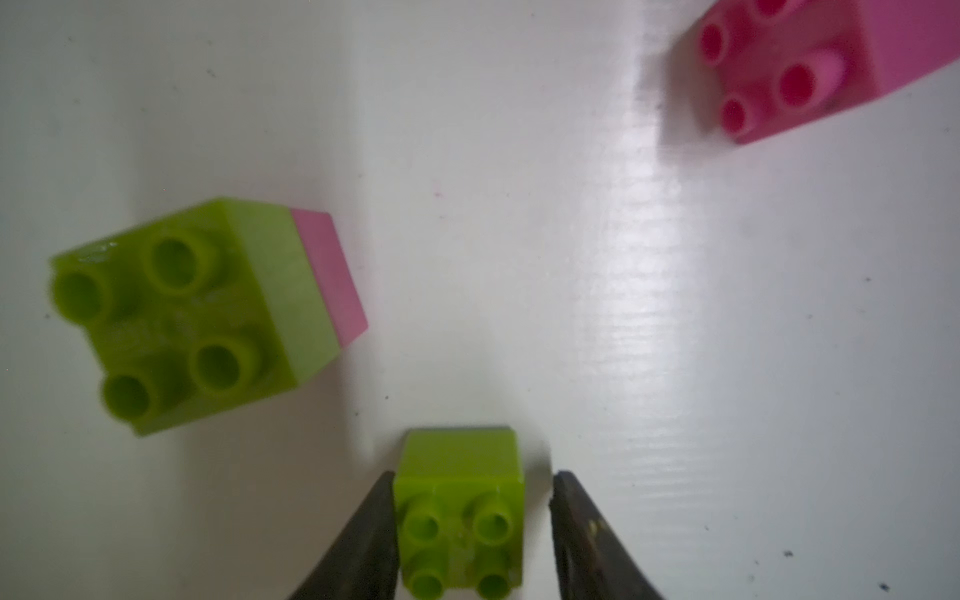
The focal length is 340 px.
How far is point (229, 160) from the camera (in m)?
0.088
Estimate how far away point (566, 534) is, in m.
0.080
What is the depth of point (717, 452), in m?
0.102
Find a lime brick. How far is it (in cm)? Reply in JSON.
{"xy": [461, 518], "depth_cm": 8.1}
